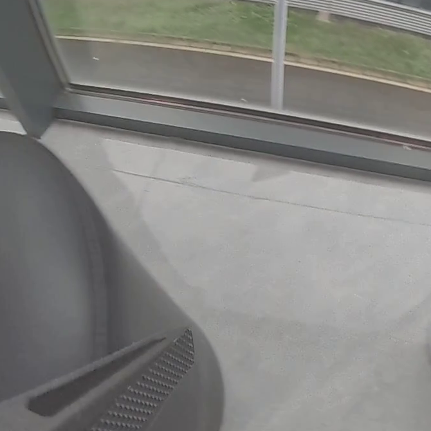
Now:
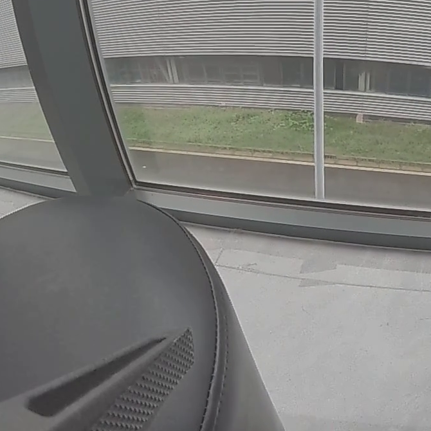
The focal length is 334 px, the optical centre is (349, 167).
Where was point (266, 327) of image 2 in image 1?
[205, 244]
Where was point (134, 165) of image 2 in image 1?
[69, 68]
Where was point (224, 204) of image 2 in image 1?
[167, 111]
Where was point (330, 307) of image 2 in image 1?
[272, 226]
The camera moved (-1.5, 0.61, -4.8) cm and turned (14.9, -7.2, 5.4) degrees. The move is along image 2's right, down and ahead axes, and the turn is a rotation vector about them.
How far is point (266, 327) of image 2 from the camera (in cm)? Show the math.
In image 1: (205, 244)
Lens distortion: too large to triangulate
Estimated depth ≈ 62.7 cm
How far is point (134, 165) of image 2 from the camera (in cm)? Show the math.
In image 1: (69, 68)
Lens distortion: too large to triangulate
Estimated depth ≈ 87.3 cm
